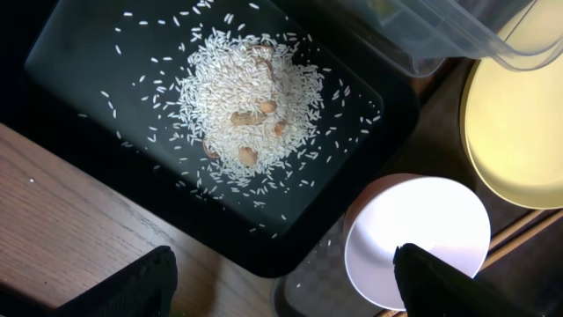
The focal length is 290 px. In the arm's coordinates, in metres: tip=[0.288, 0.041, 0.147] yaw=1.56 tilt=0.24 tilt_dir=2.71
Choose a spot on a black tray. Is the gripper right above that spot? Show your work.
Black tray: pixel (76, 67)
Going straight down, the gripper lands at: (265, 156)
Error right in the image ≈ -0.144 m
Error up in the image ≈ 0.069 m
Image right, in the arm's axes = (cos(yaw), sin(yaw)) = (cos(1.56), sin(1.56)) = (0.011, 1.000)
Image up, in the arm's axes = (-sin(yaw), cos(yaw)) = (-1.000, 0.011)
Move = error right * image right + error up * image up = -0.144 * (0.011, 1.000) + 0.069 * (-1.000, 0.011) = (-0.071, -0.143) m
Goal = tip + move = (0.288, 0.041) + (-0.071, -0.143) = (0.217, -0.102) m
Distance to move = sqrt((-0.071)^2 + (-0.143)^2) = 0.160 m
Lined up (within 0.02 m)? 0.160 >= 0.02, so no
